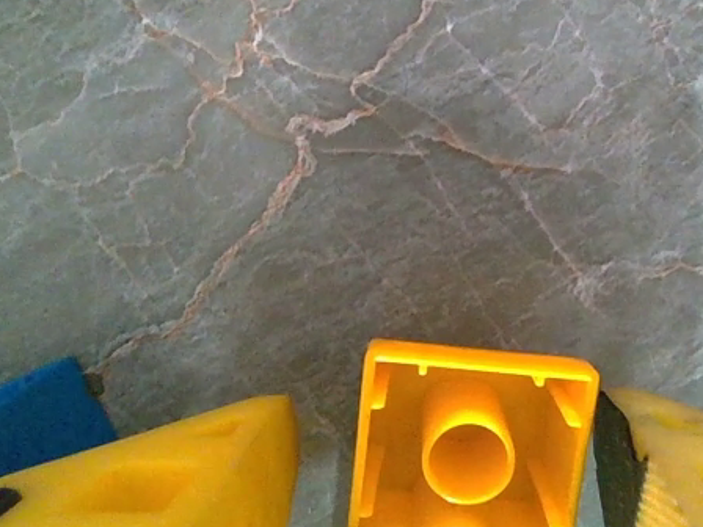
Which half of the picture (left or right) would you mask so that the blue brick located at (18, 413) stays visible? right
From the camera's view, which side of the gripper, right or left, is the same side the blue brick located at (18, 413) is on? left
